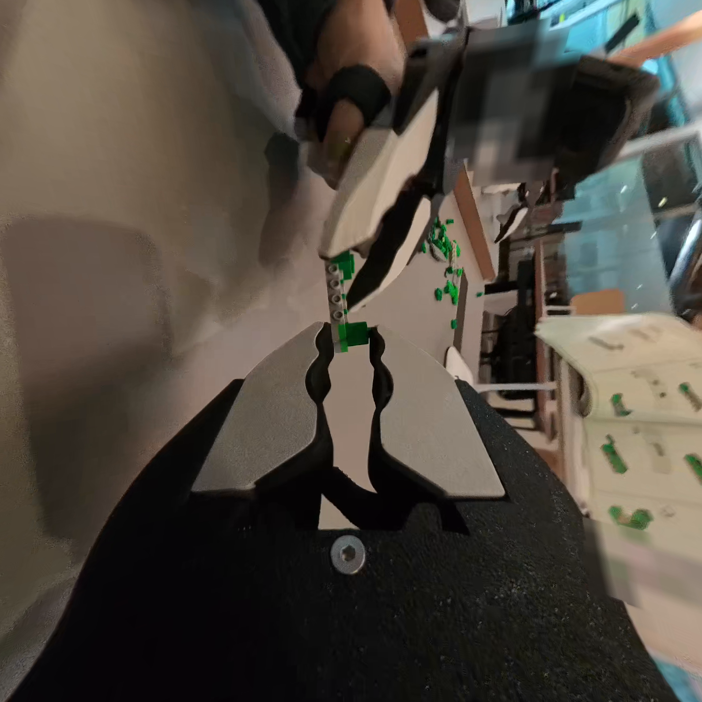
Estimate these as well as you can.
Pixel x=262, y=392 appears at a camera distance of 0.088 m.
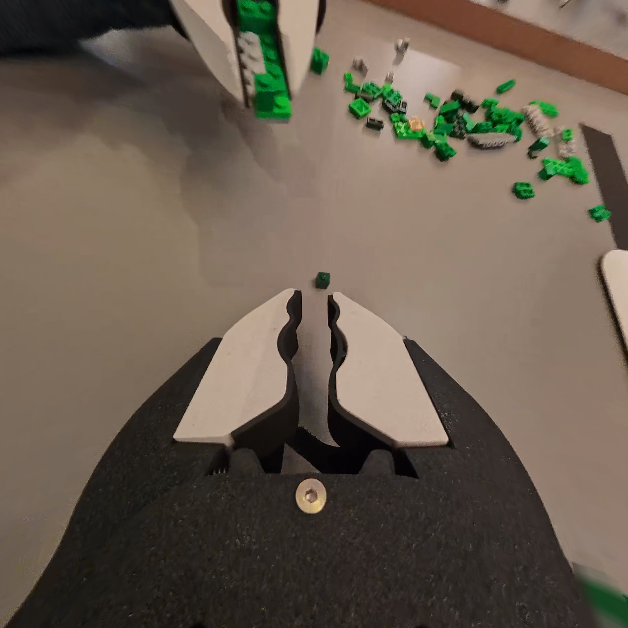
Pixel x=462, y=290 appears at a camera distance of 0.206 m.
